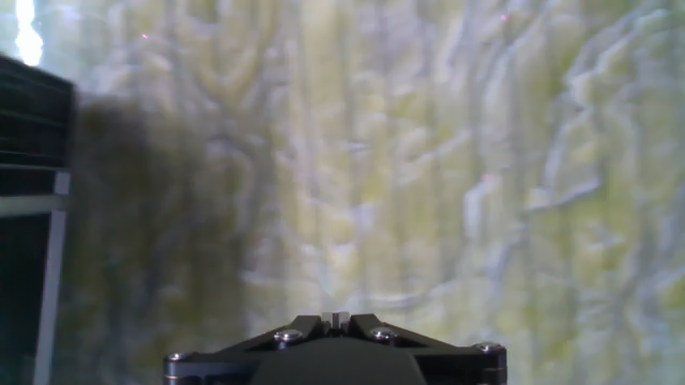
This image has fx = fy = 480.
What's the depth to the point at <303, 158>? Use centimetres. 45.9 centimetres
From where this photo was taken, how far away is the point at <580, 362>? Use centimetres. 46.8 centimetres
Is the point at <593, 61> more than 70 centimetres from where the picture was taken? nope
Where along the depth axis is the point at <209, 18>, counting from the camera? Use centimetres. 45.5 centimetres
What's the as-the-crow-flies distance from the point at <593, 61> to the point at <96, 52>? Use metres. 0.468 metres
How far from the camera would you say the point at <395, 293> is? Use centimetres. 46.3 centimetres
